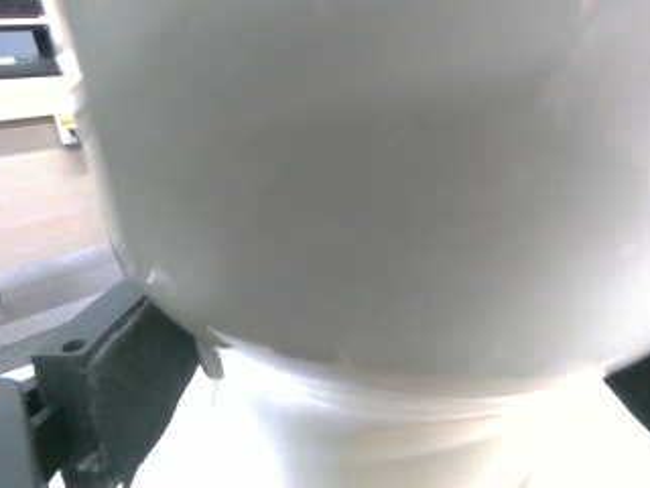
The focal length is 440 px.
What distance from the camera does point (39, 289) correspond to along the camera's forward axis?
168.0 cm

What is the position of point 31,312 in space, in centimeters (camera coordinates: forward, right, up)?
(157.0, -101.3, -23.6)

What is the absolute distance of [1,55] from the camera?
4.988ft

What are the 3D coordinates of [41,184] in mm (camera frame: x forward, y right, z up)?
(1351, -842, 179)

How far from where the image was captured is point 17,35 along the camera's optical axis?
1.52m

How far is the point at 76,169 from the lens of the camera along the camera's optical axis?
1381mm

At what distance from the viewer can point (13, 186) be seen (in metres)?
1.31

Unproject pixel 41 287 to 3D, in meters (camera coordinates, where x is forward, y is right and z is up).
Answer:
(1.688, -1.052, -0.163)

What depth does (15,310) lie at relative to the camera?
1.58 meters

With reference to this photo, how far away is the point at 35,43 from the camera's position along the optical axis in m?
1.56

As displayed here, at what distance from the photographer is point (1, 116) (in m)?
1.22

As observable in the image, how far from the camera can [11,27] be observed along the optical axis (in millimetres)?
1505
